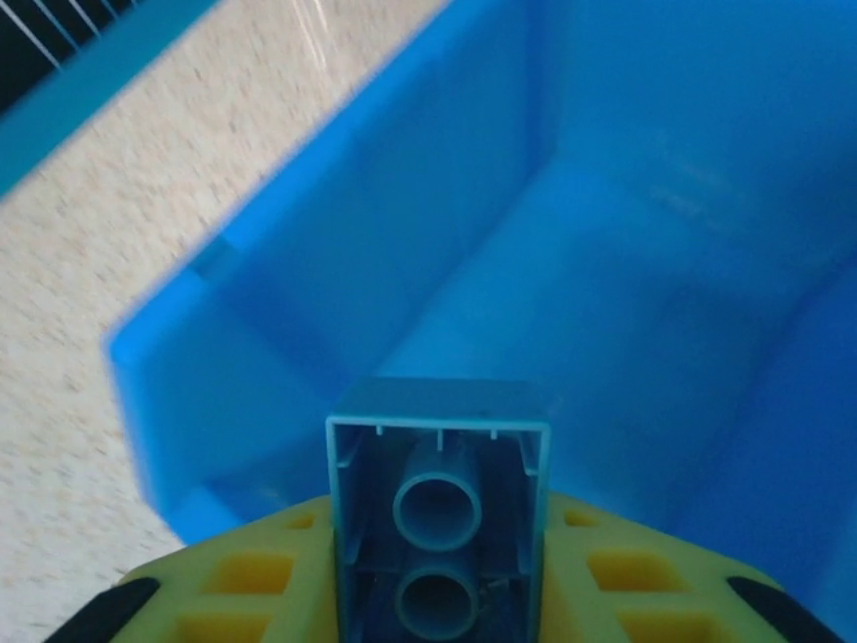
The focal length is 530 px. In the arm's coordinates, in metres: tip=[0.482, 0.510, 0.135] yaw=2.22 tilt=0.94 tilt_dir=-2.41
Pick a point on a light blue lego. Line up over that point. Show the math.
Light blue lego: at (441, 516)
Spot straight below the gripper: (438, 521)
Offset right in the image ≈ 0.002 m
Offset up in the image ≈ -0.001 m
Image right, in the arm's axes = (cos(yaw), sin(yaw)) = (cos(2.22), sin(2.22)) = (-0.605, 0.797)
Image up, in the arm's axes = (-sin(yaw), cos(yaw)) = (-0.797, -0.605)
Move = offset right × image right + offset up × image up = 0.002 × (-0.605, 0.797) + (-0.001) × (-0.797, -0.605) = (0.000, 0.002) m
Goal = tip + move = (0.482, 0.510) + (0.000, 0.002) = (0.482, 0.512) m
Distance to move = √(0.000² + 0.002²) = 0.002 m
Already lined up (within 0.02 m)? 0.002 < 0.02, so yes
